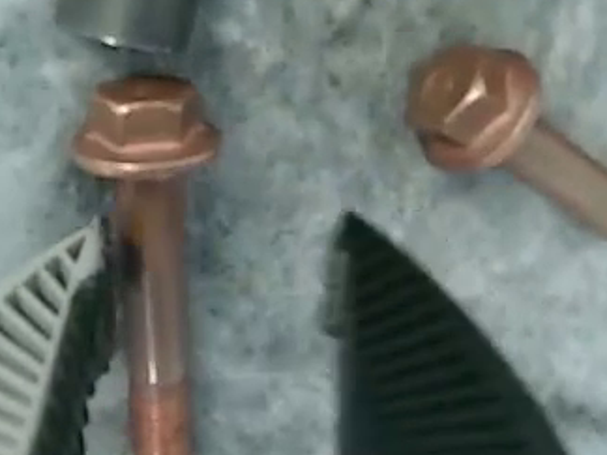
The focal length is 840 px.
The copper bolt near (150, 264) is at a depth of 12 centimetres.
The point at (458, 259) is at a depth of 14 centimetres.
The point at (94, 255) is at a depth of 11 centimetres.
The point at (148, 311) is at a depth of 13 centimetres.
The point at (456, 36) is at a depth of 13 centimetres.
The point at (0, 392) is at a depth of 9 centimetres.
